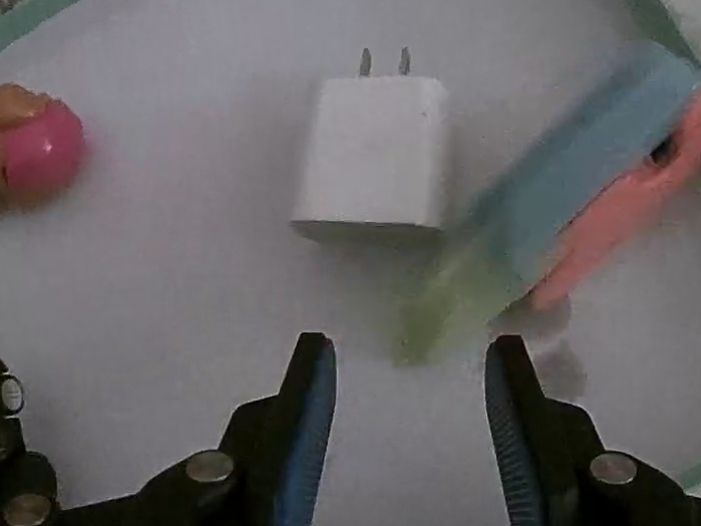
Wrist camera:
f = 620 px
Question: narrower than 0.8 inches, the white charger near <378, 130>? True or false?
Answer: false

